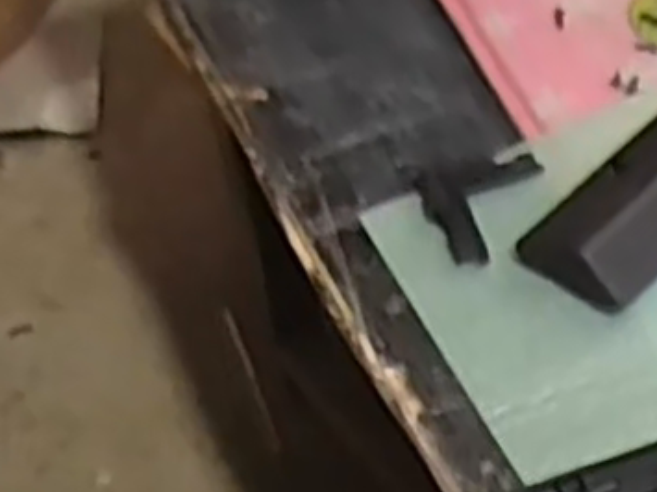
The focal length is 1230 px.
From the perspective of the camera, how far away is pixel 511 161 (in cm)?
46.6

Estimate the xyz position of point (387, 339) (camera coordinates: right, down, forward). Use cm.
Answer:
(2.1, 3.3, 43.3)

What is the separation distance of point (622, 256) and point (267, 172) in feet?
0.466

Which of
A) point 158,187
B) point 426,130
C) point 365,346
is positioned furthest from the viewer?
point 158,187

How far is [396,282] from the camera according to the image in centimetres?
44.7

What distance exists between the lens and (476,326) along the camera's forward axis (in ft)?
1.408

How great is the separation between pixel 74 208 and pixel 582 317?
1.688 ft

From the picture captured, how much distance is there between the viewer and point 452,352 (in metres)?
0.425

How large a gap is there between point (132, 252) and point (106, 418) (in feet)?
0.389

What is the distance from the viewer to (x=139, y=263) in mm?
819

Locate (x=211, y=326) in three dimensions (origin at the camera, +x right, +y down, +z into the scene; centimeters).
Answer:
(-7.1, 5.0, 78.4)

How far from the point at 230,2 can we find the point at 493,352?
0.687 feet

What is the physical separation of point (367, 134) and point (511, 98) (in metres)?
0.059

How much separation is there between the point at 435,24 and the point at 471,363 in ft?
0.553

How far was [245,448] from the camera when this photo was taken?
0.736 meters

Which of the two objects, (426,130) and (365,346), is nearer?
(365,346)

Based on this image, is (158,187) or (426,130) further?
(158,187)

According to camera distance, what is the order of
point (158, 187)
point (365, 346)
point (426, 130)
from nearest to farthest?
point (365, 346) < point (426, 130) < point (158, 187)

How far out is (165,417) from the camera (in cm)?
75.3

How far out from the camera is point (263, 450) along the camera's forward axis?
73.6 cm

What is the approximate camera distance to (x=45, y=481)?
0.739 meters

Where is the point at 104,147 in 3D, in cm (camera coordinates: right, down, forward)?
(-15.2, -6.7, 89.4)

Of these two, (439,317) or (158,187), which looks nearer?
(439,317)
